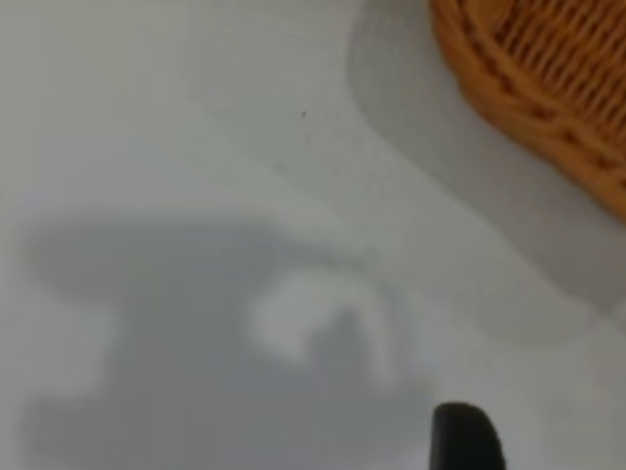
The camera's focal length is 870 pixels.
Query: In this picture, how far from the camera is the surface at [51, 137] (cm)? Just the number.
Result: 33.9
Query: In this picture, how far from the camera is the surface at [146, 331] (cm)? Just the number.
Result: 33.9
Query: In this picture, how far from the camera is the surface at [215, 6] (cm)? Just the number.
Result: 35.2
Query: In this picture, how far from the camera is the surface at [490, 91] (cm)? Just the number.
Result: 26.2
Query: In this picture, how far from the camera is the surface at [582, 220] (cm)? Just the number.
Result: 36.7
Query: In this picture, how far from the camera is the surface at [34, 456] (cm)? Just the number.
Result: 33.0
